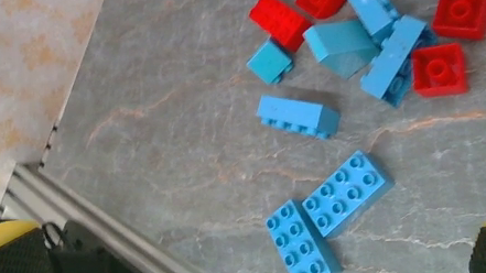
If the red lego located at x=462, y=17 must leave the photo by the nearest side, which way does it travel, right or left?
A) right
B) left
A)
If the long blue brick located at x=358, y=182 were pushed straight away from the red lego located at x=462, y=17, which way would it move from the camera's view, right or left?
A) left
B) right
A)
